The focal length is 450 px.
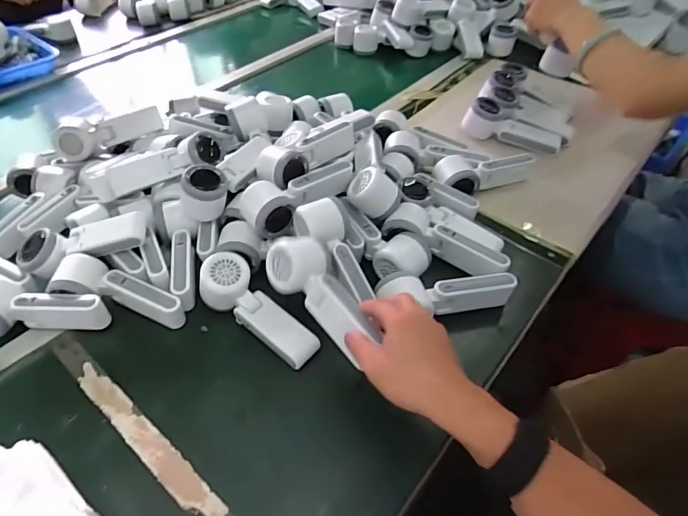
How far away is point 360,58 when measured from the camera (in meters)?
1.113

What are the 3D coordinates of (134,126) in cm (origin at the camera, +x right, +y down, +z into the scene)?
(-33.8, -21.2, 69.6)

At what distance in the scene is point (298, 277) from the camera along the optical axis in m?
0.478

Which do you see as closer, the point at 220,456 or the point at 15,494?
the point at 15,494

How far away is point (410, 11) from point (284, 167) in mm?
680

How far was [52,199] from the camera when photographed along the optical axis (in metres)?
0.620

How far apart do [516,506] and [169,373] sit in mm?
359

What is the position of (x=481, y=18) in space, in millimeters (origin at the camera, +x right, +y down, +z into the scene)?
(315, -552, 1059)

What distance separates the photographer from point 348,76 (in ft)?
3.845

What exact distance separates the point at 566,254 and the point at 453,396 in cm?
35.2

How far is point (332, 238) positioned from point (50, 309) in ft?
1.104

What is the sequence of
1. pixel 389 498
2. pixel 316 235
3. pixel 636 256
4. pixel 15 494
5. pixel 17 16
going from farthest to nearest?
pixel 17 16, pixel 636 256, pixel 316 235, pixel 389 498, pixel 15 494

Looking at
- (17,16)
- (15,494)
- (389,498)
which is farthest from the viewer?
(17,16)

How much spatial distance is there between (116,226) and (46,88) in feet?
2.478

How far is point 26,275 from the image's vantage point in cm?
52.6

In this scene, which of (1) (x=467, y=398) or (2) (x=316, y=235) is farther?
(2) (x=316, y=235)

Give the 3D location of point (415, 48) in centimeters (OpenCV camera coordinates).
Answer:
(16.0, -48.0, 104.2)

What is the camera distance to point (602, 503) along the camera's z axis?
0.346 metres

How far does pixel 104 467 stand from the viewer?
0.410 meters

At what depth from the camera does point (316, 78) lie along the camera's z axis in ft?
3.898

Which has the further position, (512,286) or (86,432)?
(512,286)

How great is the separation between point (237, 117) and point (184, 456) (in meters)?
0.478

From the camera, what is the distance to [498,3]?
3.431 feet
